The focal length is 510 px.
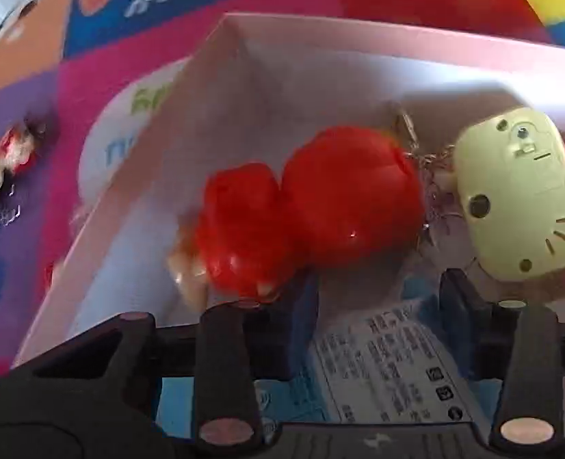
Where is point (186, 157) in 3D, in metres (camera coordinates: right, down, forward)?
(-0.037, -0.026, 0.191)

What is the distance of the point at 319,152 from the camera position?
0.555ft

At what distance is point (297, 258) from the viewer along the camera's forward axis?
6.71 inches

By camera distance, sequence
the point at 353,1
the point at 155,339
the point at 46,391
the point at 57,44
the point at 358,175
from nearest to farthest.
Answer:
the point at 46,391 < the point at 155,339 < the point at 358,175 < the point at 353,1 < the point at 57,44

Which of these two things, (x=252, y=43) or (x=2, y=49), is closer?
(x=252, y=43)

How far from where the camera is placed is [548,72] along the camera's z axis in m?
0.142

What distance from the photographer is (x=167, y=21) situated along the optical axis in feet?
0.993

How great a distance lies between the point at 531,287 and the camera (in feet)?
0.492

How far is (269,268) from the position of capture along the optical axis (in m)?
0.167

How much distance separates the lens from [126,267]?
0.178 metres

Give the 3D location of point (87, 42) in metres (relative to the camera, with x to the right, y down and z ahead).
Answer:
(-0.139, -0.122, 0.316)

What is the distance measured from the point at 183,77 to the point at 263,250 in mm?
71

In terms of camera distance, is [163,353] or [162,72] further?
[162,72]

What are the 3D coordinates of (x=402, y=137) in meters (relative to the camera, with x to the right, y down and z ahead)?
(0.046, -0.035, 0.188)

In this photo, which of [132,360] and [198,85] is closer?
[132,360]

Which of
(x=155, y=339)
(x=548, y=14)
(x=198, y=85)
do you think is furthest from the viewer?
(x=548, y=14)

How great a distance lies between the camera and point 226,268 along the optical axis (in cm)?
16.8

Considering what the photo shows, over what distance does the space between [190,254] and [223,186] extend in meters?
0.027

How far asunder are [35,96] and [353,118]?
229 millimetres

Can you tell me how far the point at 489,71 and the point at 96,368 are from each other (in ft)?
0.475

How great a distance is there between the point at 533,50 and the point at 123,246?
0.501 feet

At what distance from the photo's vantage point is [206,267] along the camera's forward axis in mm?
175

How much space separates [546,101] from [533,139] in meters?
0.019
